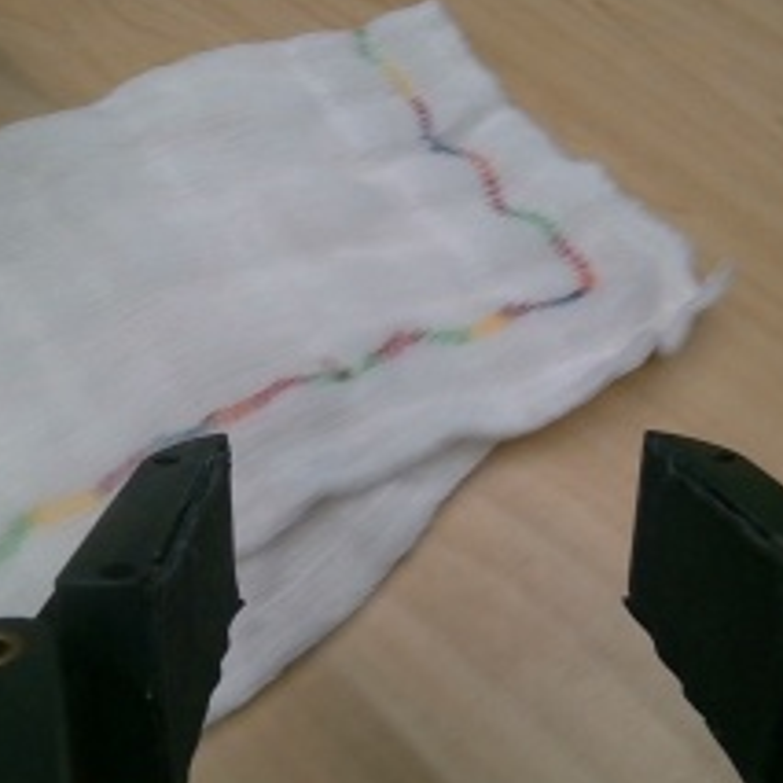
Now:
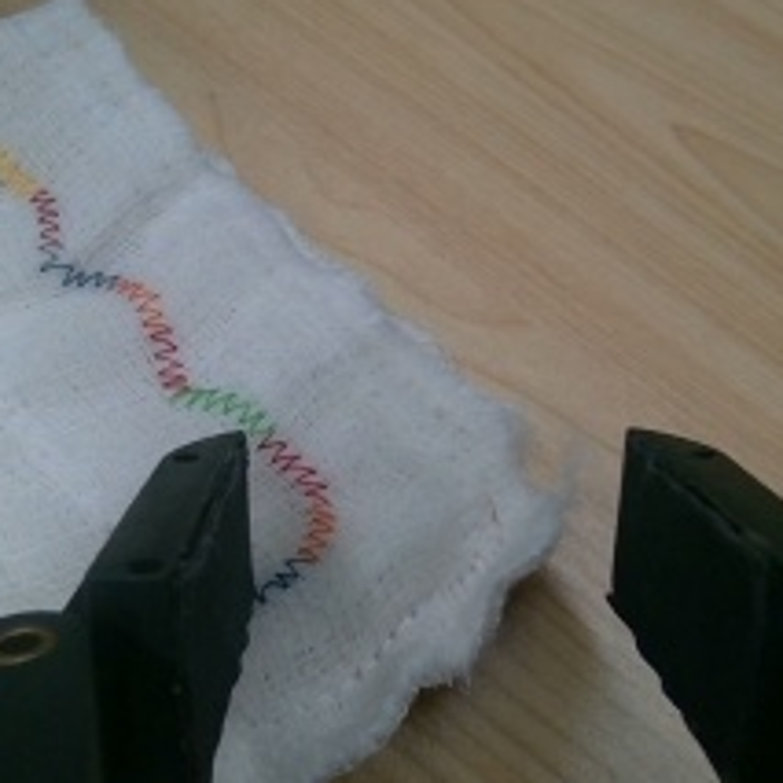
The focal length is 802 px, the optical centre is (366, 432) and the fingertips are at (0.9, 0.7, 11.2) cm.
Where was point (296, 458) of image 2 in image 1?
[572, 248]
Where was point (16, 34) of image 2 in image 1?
[408, 16]
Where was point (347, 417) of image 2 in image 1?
[599, 231]
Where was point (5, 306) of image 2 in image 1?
[403, 153]
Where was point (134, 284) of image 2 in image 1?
[473, 155]
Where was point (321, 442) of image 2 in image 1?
[587, 241]
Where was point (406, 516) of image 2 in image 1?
[632, 280]
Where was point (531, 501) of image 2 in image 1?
[698, 287]
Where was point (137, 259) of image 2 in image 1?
[474, 142]
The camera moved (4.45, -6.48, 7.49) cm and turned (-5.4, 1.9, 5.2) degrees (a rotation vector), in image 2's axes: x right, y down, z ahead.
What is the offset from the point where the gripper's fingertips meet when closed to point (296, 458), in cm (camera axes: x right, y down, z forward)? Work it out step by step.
Match in image 1: (572, 248)
Lens distortion: small
Corrected for the turn = (572, 248) rotated by (5.4, -1.9, -5.2) degrees = (528, 151)
Disparity in y = 151 − 458 = -307 px
Pixels from centre = 151 − 432 = -281 px
Depth = (focal length × move down − pixels from centre × move ahead) ÷ disparity = (802 × (-6.48) − (-281) × 7.49) ÷ (-307) = (-5196.96 − (-2104.69)) ÷ (-307) = -3092.27 ÷ (-307) = 10.1 cm
Right of the camera = (x − centre x) × depth ÷ focal length = (296 − 366) × 10.1 ÷ 802 = -0.9 cm
Down from the camera = (y − centre y) × depth ÷ focal length = (458 − 432) × 10.1 ÷ 802 = 0.3 cm
Offset = (right, down, depth) − fingertips = (-0.9, 0.3, 10.1) − (0.9, 0.7, 11.2) = (-1.8, -0.4, -1.1) cm
Would the fingertips close on that exact spot? yes
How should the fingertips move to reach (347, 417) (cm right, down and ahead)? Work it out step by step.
Match in image 1: (599, 231)
Lens distortion: small
Corrected for the turn = (599, 231) rotated by (5.4, -1.9, -5.2) degrees = (554, 131)
Disparity in y = 131 − 417 = -286 px
Pixels from centre = 131 − 432 = -301 px
Depth = (focal length × move down − pixels from centre × move ahead) ÷ disparity = (802 × (-6.48) − (-301) × 7.49) ÷ (-286) = (-5196.96 − (-2254.49)) ÷ (-286) = -2942.47 ÷ (-286) = 10.3 cm
Right of the camera = (x − centre x) × depth ÷ focal length = (347 − 366) × 10.3 ÷ 802 = -0.2 cm
Down from the camera = (y − centre y) × depth ÷ focal length = (417 − 432) × 10.3 ÷ 802 = -0.2 cm
Offset = (right, down, depth) − fingertips = (-0.2, -0.2, 10.3) − (0.9, 0.7, 11.2) = (-1.1, -0.9, -0.9) cm
Would the fingertips close on that exact spot? maybe
